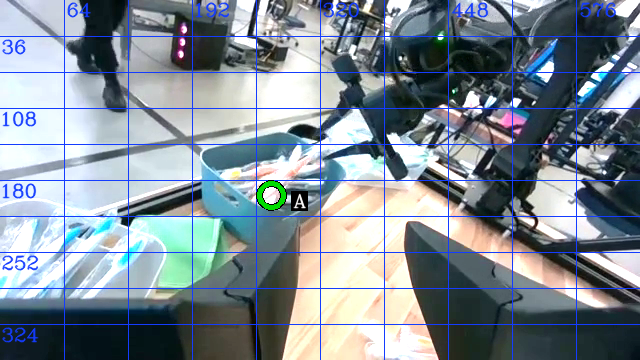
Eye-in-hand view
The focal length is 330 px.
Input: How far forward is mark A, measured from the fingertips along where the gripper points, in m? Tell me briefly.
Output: Still 0.333 metres.
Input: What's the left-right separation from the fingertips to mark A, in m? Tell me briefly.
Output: Just about 0.083 metres left.
